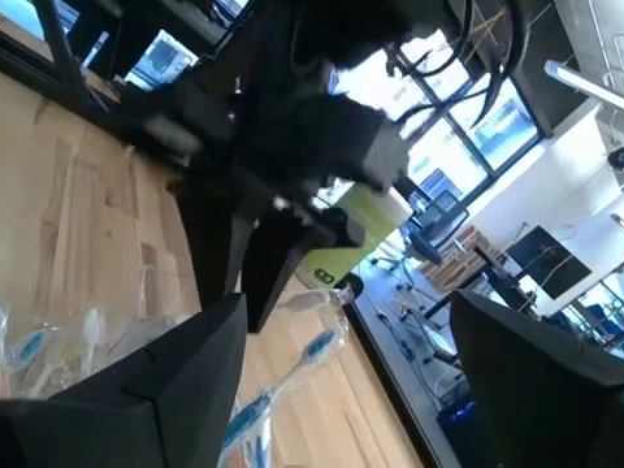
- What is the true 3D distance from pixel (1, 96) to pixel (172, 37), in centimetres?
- About 54.6 cm.
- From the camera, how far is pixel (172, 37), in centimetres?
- About 93.9 cm.
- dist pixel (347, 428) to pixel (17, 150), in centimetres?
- About 47.4 cm.
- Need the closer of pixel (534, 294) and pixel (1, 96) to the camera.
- Pixel (1, 96).
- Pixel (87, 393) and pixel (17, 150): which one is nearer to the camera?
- Pixel (87, 393).
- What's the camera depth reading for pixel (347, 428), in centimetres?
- About 50.2 cm.
